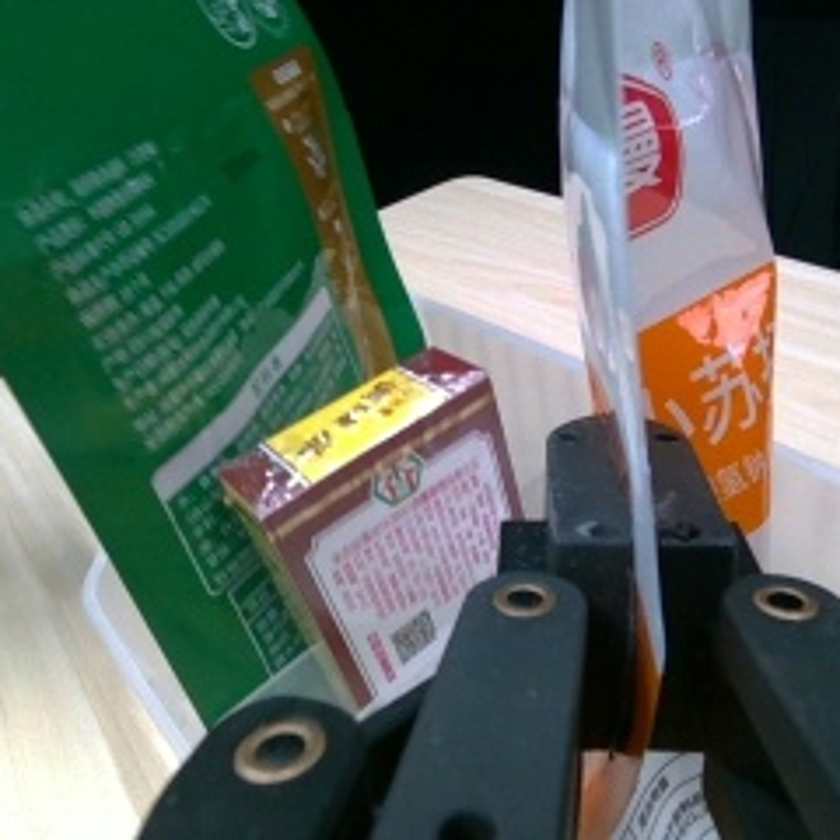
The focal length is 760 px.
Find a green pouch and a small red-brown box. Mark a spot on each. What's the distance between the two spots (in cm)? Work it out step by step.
Green pouch: pixel (124, 229), depth ≈ 13.7 cm
Small red-brown box: pixel (376, 526), depth ≈ 16.0 cm
Gap across the image ≈ 7.0 cm
Depth gap = 16.0 - 13.7 = 2.3 cm
Total distance = sqrt(gap across the image^2 + depth gap^2) = sqrt(7.0^2 + 2.3^2) = 7.4 cm
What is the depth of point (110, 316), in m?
0.133
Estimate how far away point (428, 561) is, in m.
0.175
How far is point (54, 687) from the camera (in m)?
0.280
